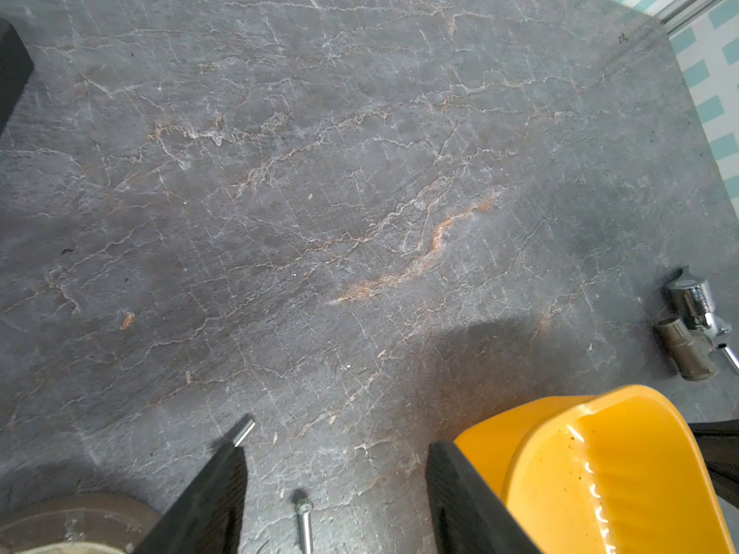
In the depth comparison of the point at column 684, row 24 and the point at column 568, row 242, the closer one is the point at column 568, row 242.
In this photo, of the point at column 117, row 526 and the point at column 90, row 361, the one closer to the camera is the point at column 117, row 526.
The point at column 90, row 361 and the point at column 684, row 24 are 89 centimetres apart.
